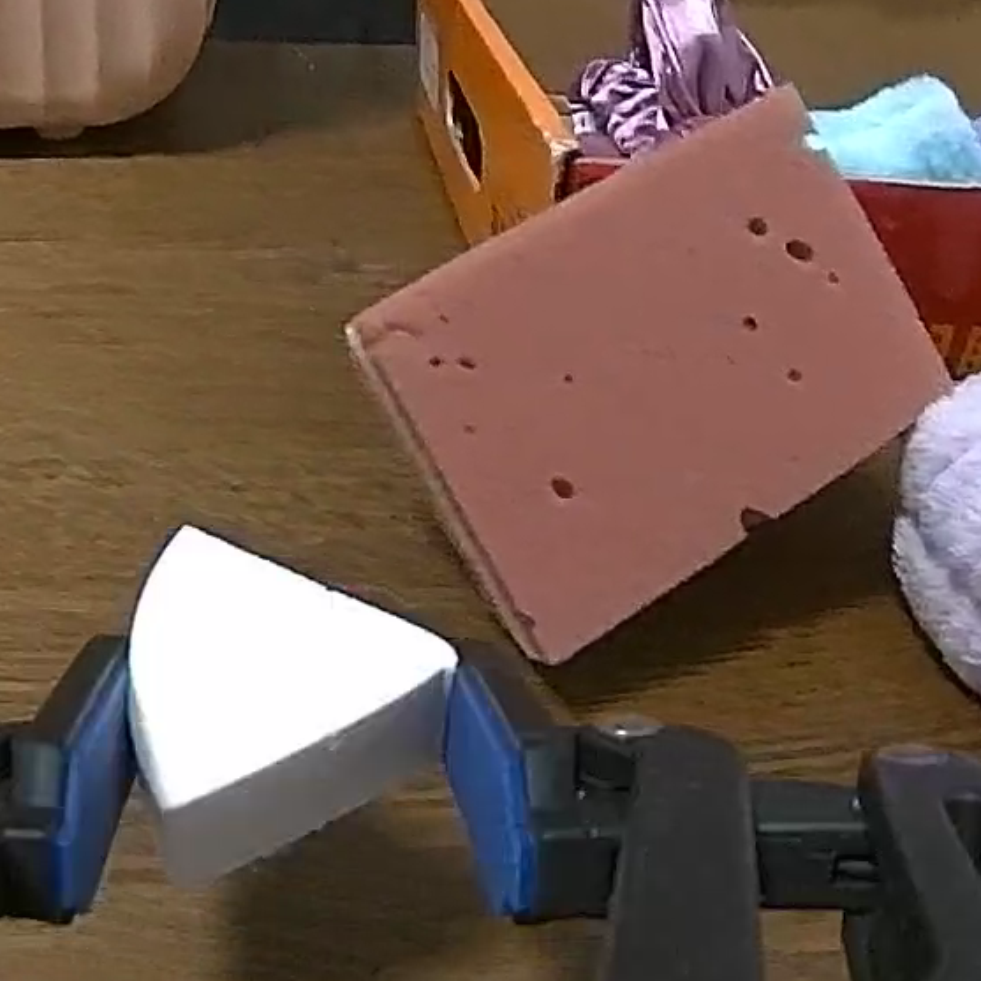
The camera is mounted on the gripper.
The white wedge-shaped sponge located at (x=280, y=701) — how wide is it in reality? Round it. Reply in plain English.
Around 3 centimetres across.
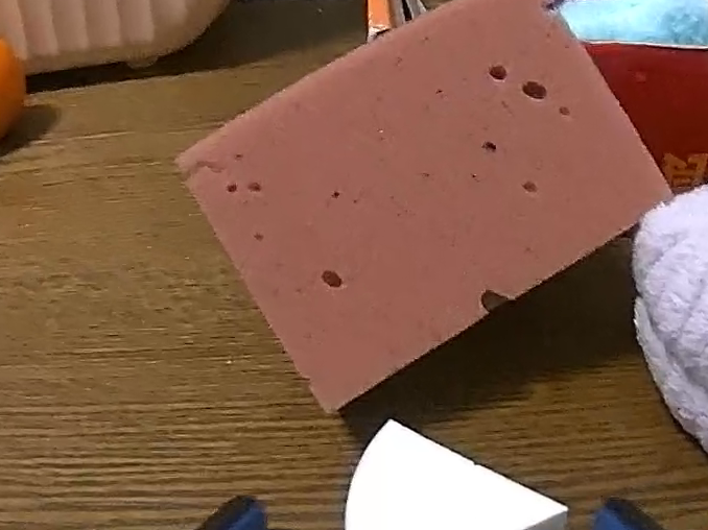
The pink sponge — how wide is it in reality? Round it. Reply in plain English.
Around 7 centimetres across.
